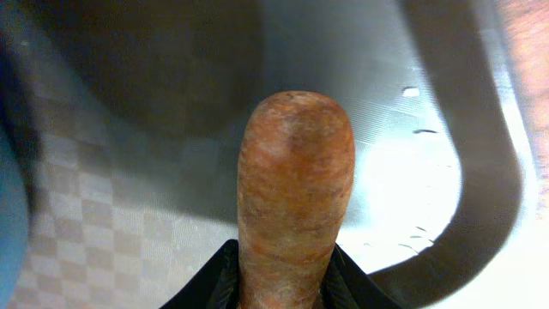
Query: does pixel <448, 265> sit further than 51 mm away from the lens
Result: Yes
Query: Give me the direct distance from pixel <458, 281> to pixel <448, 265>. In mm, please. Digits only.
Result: 10
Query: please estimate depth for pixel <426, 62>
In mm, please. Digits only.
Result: 77
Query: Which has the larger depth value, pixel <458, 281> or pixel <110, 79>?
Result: pixel <458, 281>
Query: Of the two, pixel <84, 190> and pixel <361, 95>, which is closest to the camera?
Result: pixel <361, 95>
